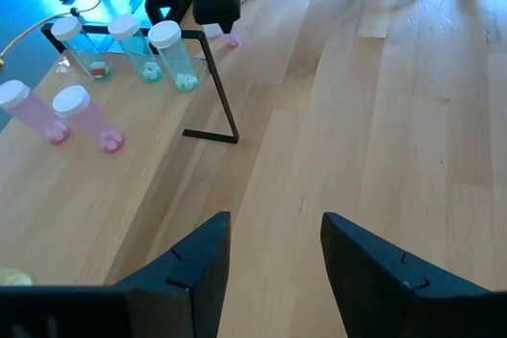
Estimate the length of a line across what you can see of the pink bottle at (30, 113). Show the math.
Real size ≈ 2.4 cm
Edges: (24, 123), (41, 100)
Apparent size = √((41 - 24)² + (123 - 100)²) = 29 px
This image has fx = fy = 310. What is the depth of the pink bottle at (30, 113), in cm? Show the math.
Depth = focal length × real size / apparent size = 310 × 2.4 / 29 = 25.7 cm
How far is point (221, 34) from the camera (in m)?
0.574
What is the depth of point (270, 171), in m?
0.416
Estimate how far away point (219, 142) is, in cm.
45.5
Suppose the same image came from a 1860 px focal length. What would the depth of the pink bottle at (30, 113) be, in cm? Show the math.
Depth = focal length × real size / apparent size = 1860 × 2.4 / 29 = 153.9 cm
